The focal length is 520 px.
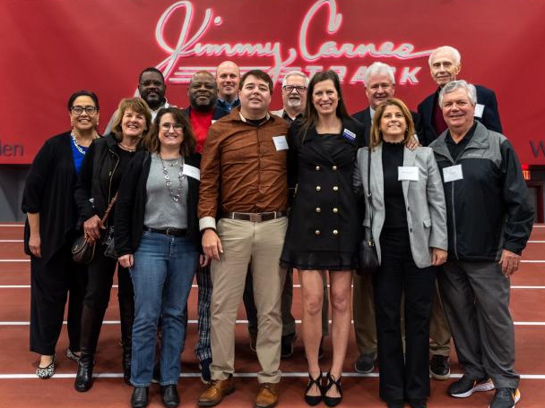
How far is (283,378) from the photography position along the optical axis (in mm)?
3477

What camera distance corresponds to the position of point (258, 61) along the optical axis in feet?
31.8

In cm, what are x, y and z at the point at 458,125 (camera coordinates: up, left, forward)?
(47, -111, 305)

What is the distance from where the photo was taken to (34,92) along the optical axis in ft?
32.0

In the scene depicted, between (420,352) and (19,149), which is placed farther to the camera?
(19,149)

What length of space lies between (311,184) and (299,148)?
9.2 inches

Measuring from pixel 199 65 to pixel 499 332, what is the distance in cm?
797

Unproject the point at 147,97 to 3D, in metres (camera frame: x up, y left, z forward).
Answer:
(0.86, 1.00, 4.12)

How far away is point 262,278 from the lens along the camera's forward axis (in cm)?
313

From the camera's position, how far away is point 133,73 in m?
9.74

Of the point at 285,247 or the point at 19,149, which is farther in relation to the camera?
the point at 19,149

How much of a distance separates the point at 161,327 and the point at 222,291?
0.47 m

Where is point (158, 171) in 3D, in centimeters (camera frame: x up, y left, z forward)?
(20, 68, 311)

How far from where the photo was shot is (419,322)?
3021 millimetres

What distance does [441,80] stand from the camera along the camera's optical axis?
354 cm

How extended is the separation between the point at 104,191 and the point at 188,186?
60cm

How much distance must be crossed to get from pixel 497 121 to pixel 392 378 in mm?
1822

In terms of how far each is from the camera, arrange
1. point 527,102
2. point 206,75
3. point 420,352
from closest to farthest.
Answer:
point 420,352 → point 206,75 → point 527,102

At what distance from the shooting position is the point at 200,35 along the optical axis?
31.7 feet

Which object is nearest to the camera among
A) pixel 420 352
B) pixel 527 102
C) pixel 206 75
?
pixel 420 352

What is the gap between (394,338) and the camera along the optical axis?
120 inches

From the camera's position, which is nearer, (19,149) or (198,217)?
(198,217)

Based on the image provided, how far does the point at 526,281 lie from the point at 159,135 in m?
4.39
